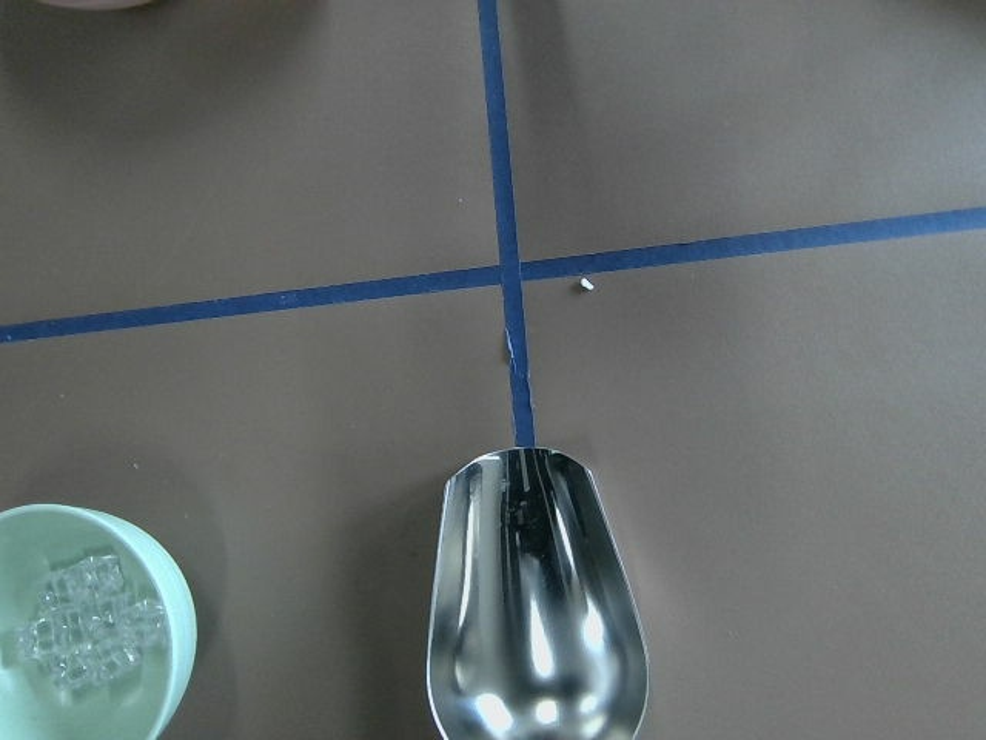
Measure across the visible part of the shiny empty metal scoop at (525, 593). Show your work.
Physical size ≈ 9.1 cm
Endpoints: (432, 593), (630, 593)
Size in pixels = 630 - 432 = 198 px
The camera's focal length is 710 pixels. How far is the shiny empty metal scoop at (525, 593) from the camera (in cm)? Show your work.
Depth = focal length * physical size / size in pixels = 710 * 9.1 / 198 = 32.6 cm
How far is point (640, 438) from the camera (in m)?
0.35
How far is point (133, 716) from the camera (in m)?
0.37
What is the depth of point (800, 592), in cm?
33.8
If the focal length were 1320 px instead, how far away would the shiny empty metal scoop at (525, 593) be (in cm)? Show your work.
Depth = focal length * physical size / size in pixels = 1320 * 9.1 / 198 = 60.7 cm
